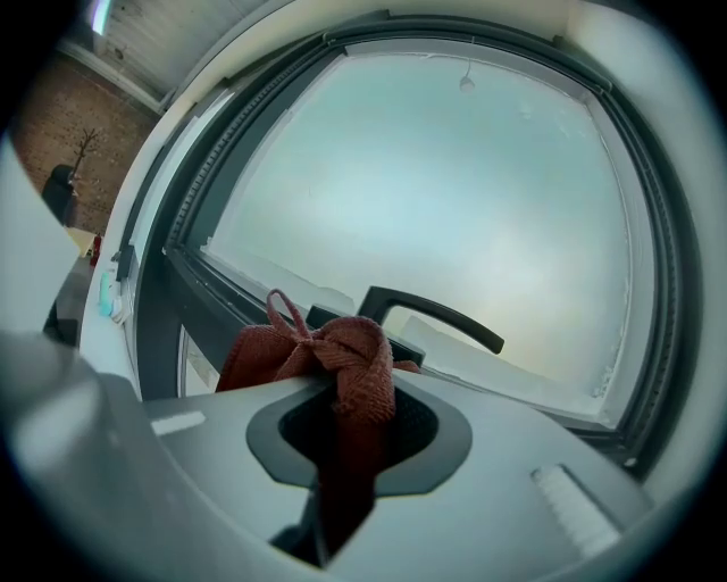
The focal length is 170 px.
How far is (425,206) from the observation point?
0.18 m

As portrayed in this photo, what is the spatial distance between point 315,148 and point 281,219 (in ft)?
0.48

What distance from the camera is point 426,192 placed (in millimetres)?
187

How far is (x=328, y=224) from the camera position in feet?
0.71

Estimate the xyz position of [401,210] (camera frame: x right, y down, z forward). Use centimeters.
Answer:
(4.6, -8.8, 19.2)

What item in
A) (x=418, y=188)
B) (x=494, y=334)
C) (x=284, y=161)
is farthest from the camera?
(x=284, y=161)

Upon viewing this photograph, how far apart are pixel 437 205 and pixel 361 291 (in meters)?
0.14

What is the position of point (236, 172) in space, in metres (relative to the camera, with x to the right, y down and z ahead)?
(-0.273, -0.245, 0.284)

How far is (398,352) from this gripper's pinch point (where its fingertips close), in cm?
4.8

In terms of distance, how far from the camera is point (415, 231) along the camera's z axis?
0.606 feet

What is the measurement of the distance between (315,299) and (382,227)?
0.12m

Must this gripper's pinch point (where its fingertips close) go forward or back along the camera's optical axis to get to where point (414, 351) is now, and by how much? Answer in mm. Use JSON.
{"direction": "forward", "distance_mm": 29}

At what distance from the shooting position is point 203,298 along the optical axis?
0.501ft

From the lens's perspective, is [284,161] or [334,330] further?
[284,161]

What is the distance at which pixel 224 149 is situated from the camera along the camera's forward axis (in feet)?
0.79

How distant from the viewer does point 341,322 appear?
0.284 ft

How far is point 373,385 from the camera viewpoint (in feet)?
0.20

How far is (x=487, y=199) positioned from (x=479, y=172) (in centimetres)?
4.3

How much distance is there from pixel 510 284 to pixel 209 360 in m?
0.36

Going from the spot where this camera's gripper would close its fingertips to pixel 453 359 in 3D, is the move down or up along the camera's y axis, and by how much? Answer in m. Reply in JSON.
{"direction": "down", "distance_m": 0.025}

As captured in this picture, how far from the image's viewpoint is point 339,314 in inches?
6.38

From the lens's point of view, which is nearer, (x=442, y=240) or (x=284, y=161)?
(x=442, y=240)

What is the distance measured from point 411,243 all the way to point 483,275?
0.280 ft

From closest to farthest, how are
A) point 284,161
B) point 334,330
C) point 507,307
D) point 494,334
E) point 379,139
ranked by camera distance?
point 334,330
point 494,334
point 507,307
point 379,139
point 284,161

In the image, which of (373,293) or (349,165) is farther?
(349,165)

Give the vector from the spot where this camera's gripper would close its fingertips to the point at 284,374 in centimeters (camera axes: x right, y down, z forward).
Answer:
(-3.8, -0.1, -1.8)

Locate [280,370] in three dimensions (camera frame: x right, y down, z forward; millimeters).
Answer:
(-50, 52, 92)
